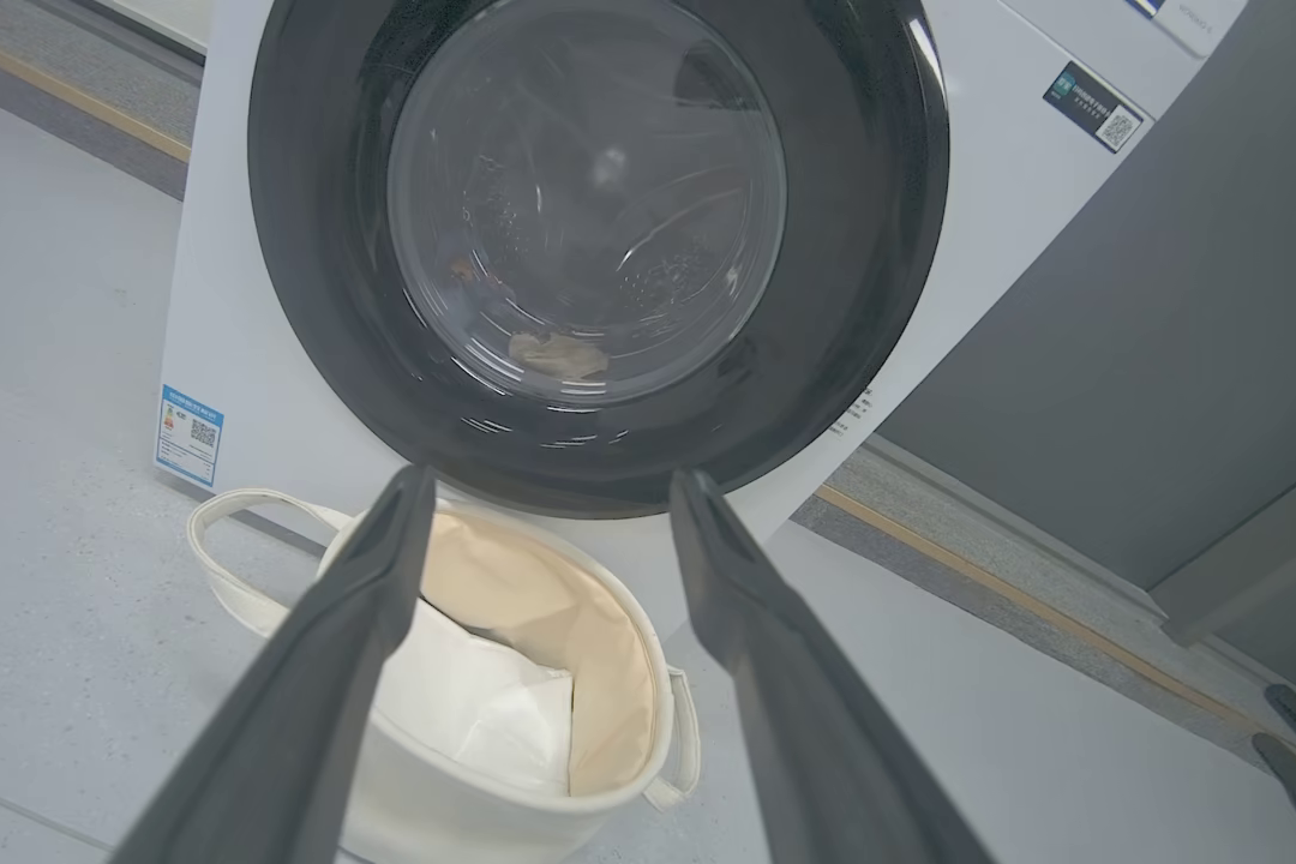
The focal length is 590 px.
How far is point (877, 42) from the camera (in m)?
0.347
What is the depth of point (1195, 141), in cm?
115.6
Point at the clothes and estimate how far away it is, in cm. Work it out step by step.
Pixel: (557, 354)
Opposite edges: (509, 344), (605, 368)
Size in the image = √((605 − 509)² + (368 − 344)²) = 99 px
Actual size ≈ 9.7 cm
Distance from the camera = focal length × actual size ÷ size in the image = 590 × 9.7 ÷ 99 = 57.8 cm
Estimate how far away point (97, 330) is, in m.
0.827
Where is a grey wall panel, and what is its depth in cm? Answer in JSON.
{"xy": [1162, 348], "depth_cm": 137.3}
